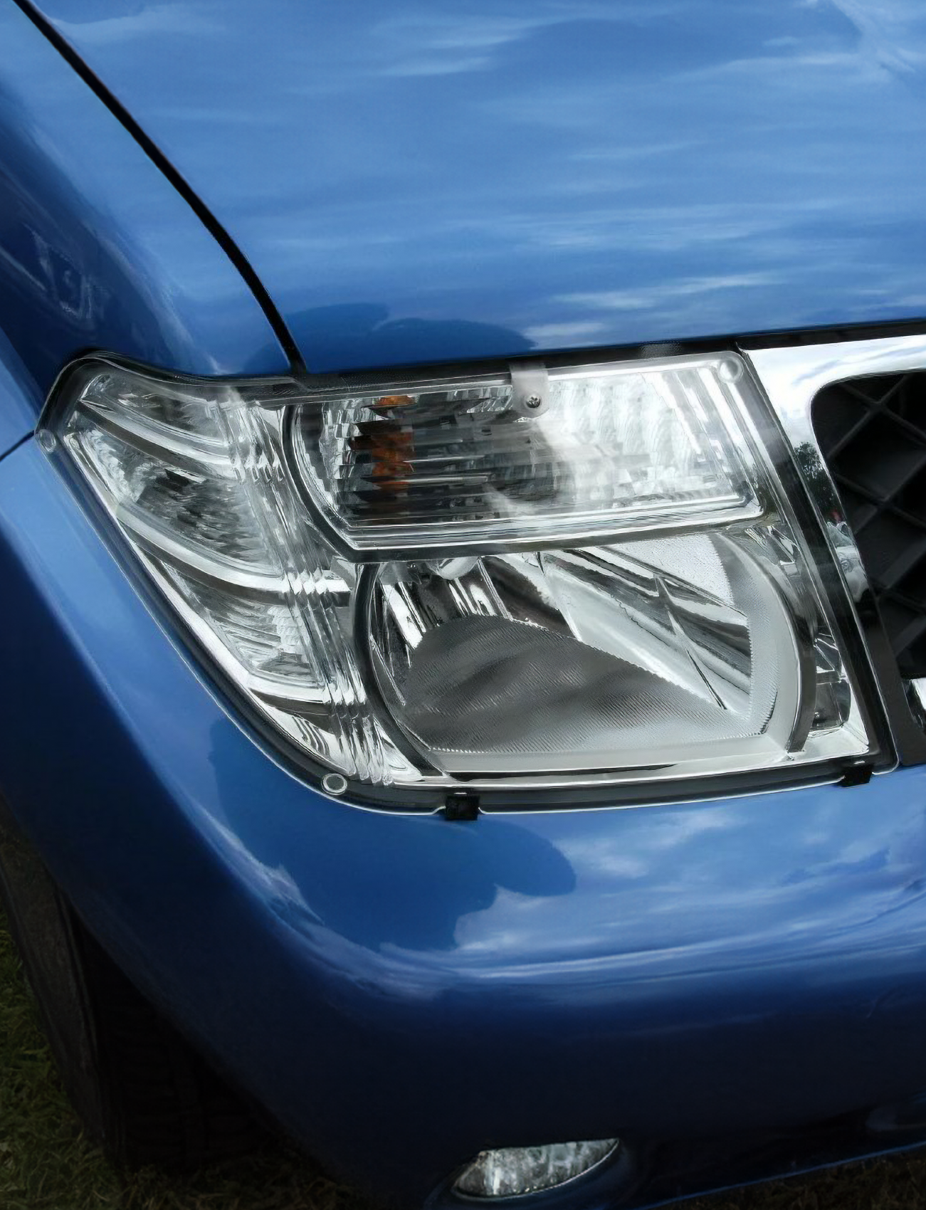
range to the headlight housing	1.35 m
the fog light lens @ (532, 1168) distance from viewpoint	1.39 m
